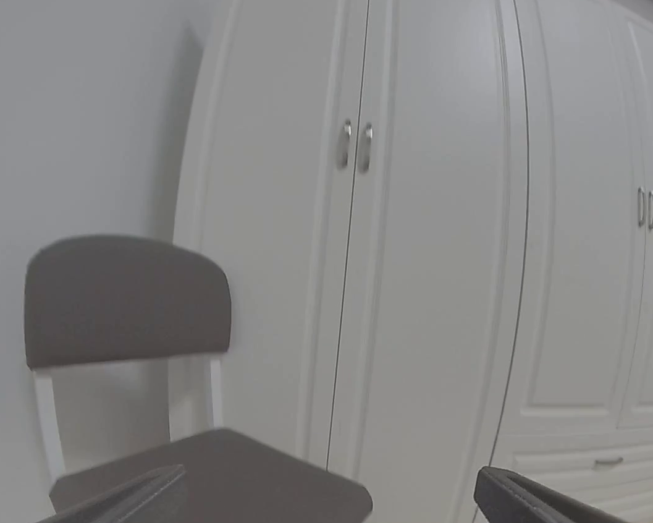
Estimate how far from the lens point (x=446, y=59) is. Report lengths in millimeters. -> Depth: 686 millimeters.
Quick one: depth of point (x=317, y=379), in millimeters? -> 655 millimeters from the camera.
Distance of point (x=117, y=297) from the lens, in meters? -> Maybe 0.453 meters.
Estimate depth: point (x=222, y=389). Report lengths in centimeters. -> 66.4 centimeters from the camera.
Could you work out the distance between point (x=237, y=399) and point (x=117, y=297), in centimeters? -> Around 35.6 centimeters.
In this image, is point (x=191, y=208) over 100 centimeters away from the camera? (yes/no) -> No.
